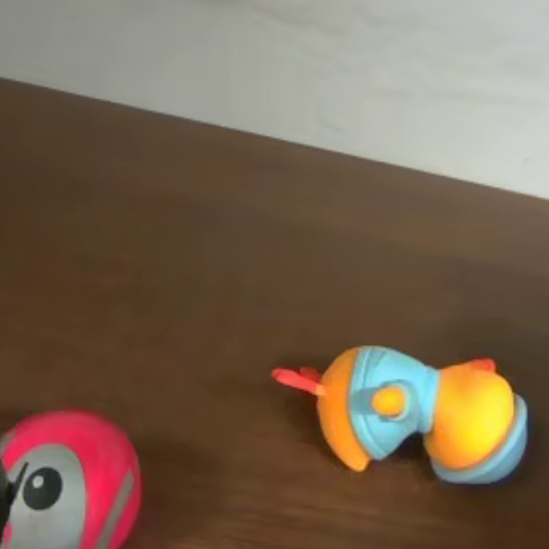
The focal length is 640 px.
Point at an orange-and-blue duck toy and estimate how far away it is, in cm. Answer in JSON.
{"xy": [388, 397], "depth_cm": 28.2}
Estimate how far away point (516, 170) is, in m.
0.610
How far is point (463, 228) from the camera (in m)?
0.536
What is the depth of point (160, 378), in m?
0.334
